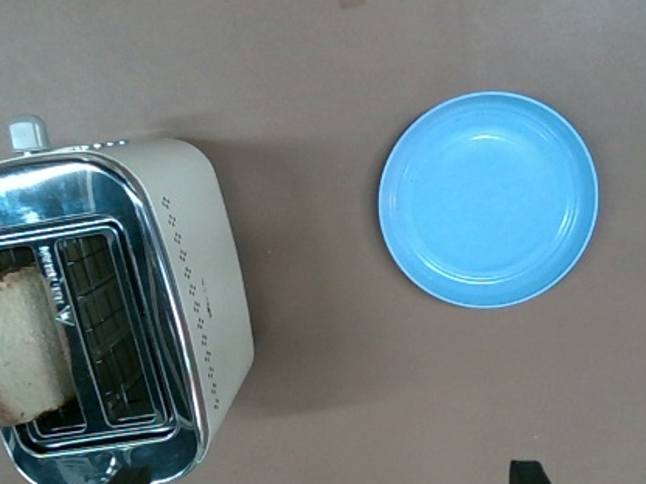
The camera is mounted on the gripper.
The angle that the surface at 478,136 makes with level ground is 6°.
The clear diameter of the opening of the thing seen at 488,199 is 18.6 cm.
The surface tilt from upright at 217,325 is 1°.
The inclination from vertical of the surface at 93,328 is 22°.
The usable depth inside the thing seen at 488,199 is 1.3 cm.
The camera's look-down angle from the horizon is 76°.
